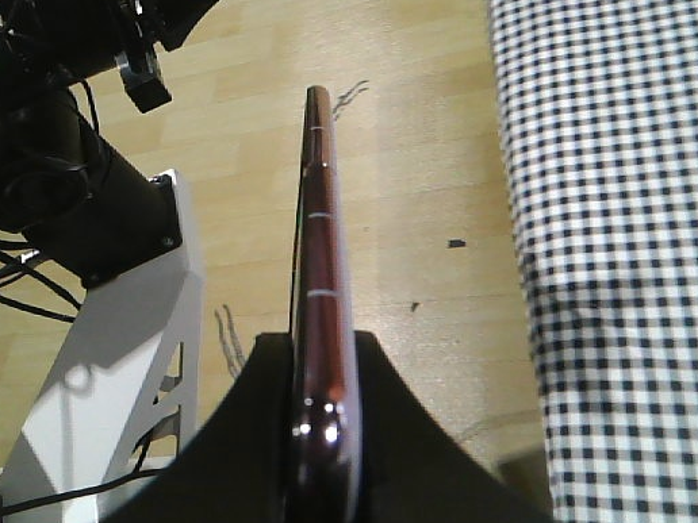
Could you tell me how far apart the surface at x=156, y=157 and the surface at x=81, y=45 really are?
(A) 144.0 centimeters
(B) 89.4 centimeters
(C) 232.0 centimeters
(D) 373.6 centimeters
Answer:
A
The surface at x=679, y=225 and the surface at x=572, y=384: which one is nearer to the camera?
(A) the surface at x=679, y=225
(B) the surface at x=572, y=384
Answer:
B
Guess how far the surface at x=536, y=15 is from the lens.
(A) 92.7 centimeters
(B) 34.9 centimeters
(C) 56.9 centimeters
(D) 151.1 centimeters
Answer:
A
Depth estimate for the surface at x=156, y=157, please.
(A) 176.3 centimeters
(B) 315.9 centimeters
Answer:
A
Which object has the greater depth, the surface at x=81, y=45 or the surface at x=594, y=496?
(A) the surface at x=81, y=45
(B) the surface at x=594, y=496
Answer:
B
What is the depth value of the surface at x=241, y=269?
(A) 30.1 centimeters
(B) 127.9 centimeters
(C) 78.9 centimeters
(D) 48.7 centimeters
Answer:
B
